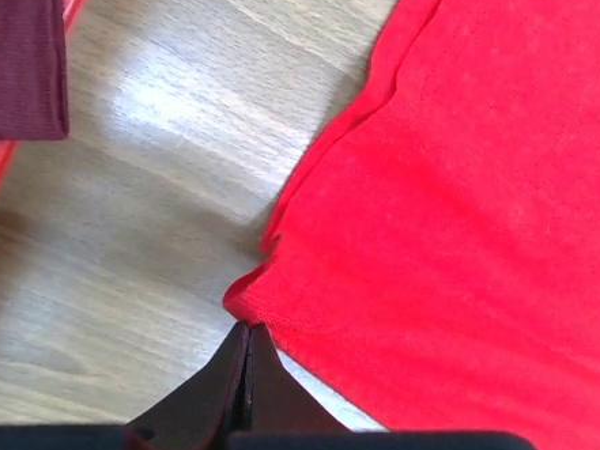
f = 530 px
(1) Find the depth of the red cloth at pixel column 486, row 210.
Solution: 228 millimetres.
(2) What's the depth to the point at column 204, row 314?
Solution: 210 millimetres.
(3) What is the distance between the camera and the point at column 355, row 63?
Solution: 215 millimetres.
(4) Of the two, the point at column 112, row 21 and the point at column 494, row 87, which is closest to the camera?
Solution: The point at column 112, row 21.
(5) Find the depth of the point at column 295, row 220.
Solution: 212 millimetres.
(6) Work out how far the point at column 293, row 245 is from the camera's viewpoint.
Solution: 212 millimetres.
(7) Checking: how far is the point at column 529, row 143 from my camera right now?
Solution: 232 millimetres.
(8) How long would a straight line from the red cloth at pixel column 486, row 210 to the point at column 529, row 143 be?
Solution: 34 millimetres.
